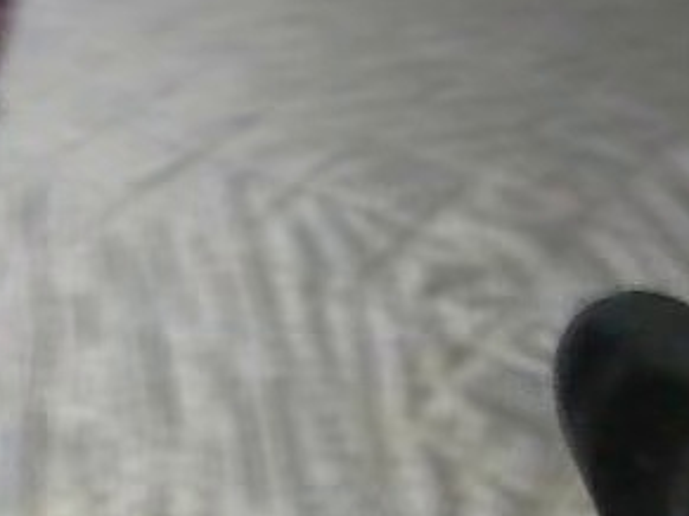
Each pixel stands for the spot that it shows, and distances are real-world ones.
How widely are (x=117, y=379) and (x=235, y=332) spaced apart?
84mm

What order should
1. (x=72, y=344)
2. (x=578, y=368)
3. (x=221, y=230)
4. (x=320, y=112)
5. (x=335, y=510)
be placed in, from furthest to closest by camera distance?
(x=320, y=112), (x=221, y=230), (x=72, y=344), (x=335, y=510), (x=578, y=368)

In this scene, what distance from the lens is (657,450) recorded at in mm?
87

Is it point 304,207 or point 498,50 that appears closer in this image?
point 304,207

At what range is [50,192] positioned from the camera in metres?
0.719

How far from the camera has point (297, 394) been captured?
0.572 metres

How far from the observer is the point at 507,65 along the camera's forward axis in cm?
94.4

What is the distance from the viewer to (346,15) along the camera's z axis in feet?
3.320

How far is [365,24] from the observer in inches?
39.09

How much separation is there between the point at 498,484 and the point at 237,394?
154 mm

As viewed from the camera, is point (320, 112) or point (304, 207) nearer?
point (304, 207)

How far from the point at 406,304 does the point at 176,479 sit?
20.7 centimetres

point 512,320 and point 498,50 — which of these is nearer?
point 512,320

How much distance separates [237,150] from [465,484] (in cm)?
36.5

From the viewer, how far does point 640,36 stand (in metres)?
1.012

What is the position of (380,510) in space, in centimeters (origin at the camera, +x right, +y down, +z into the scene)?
(1.8, 13.2, 51.0)

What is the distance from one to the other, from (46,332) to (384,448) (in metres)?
0.224

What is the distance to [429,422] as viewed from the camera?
0.564 metres

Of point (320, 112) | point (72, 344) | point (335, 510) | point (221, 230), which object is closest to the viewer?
point (335, 510)

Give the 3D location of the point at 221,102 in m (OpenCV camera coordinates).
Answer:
(-0.109, -0.136, 0.849)

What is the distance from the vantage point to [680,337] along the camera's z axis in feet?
0.286

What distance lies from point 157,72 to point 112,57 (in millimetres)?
52

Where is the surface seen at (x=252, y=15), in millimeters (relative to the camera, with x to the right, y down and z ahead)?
(-96, -248, 999)
